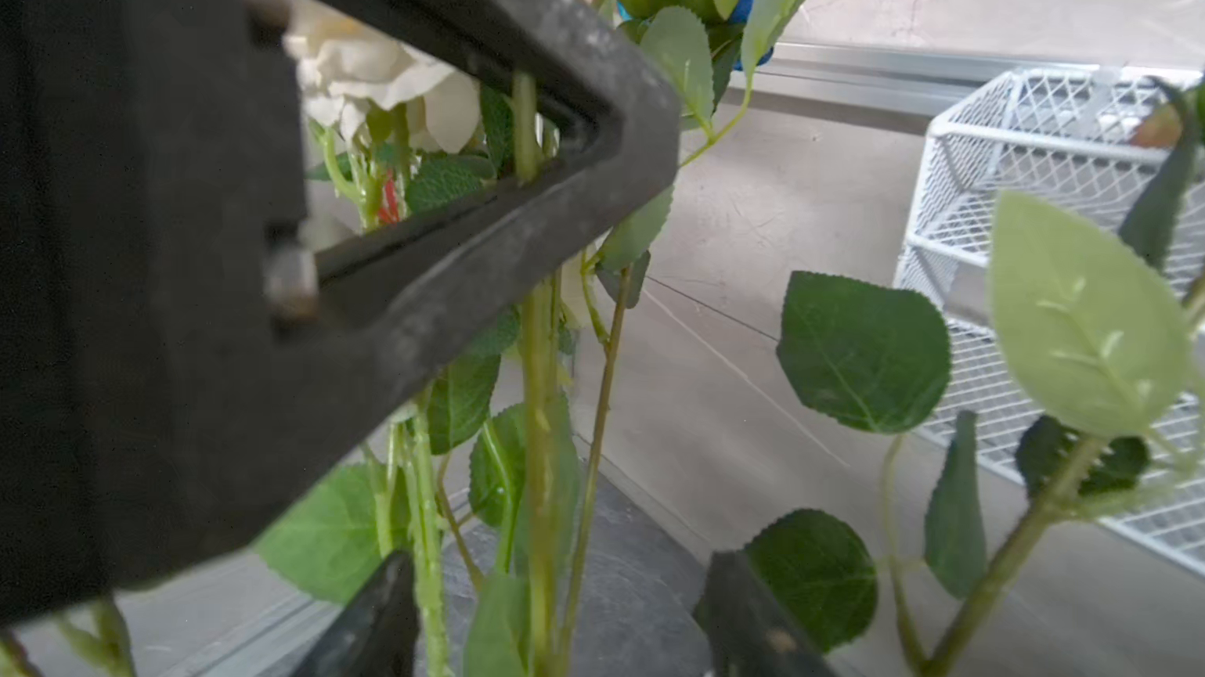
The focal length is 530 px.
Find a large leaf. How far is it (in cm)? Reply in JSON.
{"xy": [866, 348], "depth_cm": 13.6}
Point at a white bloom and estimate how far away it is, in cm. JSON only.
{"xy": [375, 78], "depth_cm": 11.3}
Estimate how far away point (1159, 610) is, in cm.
27.7
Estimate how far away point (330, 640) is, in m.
0.070
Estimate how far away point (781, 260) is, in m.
0.392
